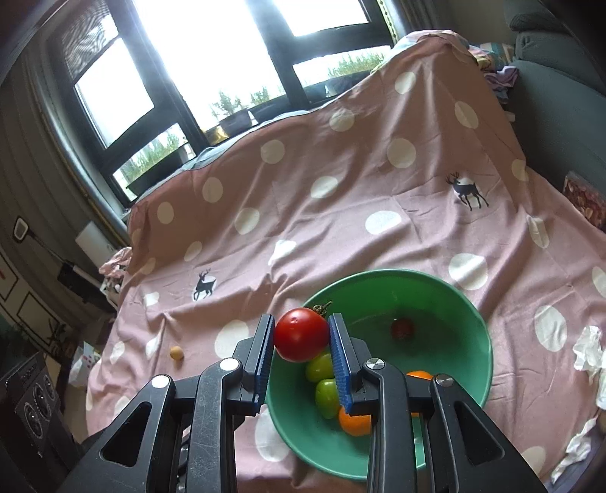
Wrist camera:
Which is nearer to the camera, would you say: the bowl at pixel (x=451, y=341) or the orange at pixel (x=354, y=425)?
In the depth comparison of the bowl at pixel (x=451, y=341) and the orange at pixel (x=354, y=425), the closer one is the orange.
